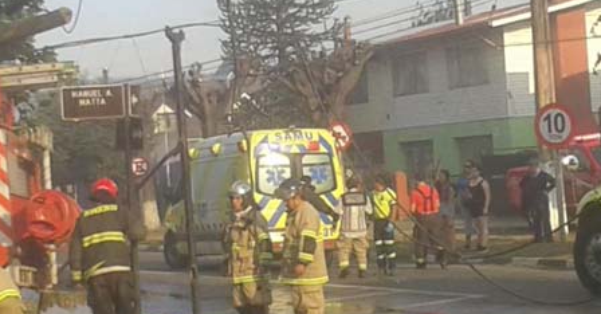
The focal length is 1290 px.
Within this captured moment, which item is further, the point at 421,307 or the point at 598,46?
the point at 598,46

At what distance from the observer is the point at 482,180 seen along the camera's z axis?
80.6 ft

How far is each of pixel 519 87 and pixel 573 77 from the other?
257cm

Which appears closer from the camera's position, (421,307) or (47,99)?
(421,307)

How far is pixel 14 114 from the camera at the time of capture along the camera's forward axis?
47.9ft

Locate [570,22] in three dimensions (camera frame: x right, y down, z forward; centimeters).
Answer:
(880, -439, 4245)

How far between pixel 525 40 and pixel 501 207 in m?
7.91

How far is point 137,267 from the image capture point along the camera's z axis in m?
11.6

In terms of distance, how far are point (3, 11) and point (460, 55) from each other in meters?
22.7

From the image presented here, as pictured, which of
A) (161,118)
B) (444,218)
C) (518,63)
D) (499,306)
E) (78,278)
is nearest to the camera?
(78,278)

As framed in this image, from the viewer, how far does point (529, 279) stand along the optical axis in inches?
744

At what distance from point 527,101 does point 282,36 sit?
12421mm

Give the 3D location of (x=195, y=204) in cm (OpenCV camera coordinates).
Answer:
(-207, 93, 2536)

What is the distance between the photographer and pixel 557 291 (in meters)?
16.8

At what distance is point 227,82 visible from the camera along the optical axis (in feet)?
142

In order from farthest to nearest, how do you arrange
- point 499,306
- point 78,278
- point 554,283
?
point 554,283
point 499,306
point 78,278

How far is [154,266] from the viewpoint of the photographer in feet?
90.8

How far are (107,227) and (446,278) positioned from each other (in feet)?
32.4

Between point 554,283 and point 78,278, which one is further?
point 554,283

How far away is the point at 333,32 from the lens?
46.0 m

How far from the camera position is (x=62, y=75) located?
13.4 metres

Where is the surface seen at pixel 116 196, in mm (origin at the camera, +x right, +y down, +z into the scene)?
(-1610, 346, 11259)

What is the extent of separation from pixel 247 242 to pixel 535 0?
12518 millimetres
